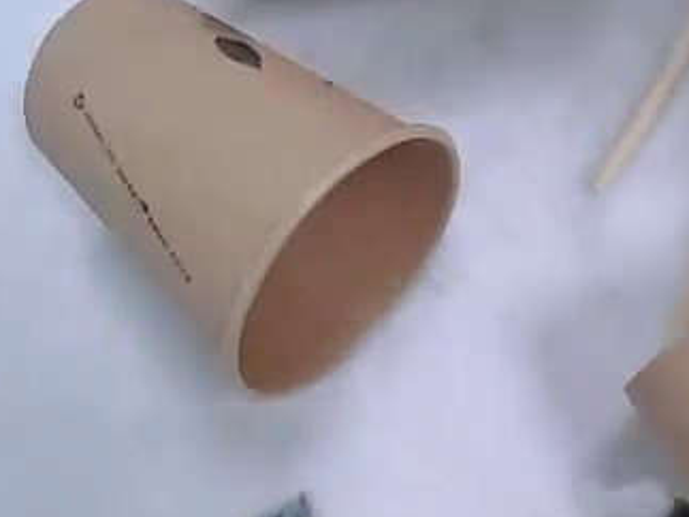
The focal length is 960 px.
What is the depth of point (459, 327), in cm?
25.0
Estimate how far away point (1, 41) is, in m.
0.29
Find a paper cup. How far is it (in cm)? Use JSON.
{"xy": [278, 204], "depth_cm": 18.2}
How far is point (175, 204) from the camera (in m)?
0.20
